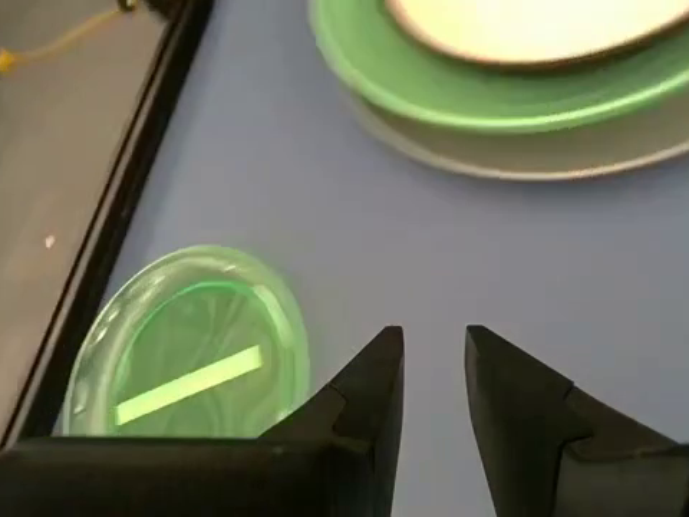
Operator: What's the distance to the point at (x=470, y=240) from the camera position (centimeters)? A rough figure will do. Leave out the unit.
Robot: 23
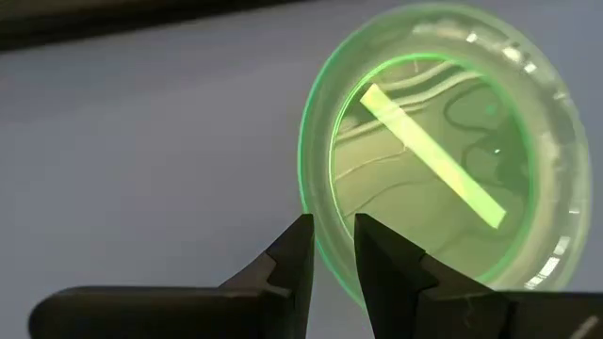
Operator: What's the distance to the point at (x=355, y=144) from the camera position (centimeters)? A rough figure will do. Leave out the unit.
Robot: 15
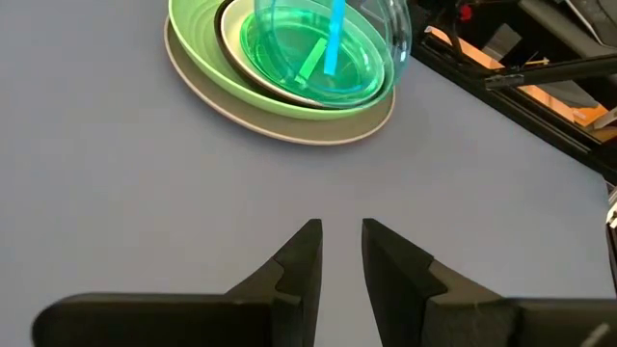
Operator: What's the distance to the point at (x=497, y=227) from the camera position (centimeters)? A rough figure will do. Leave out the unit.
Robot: 34
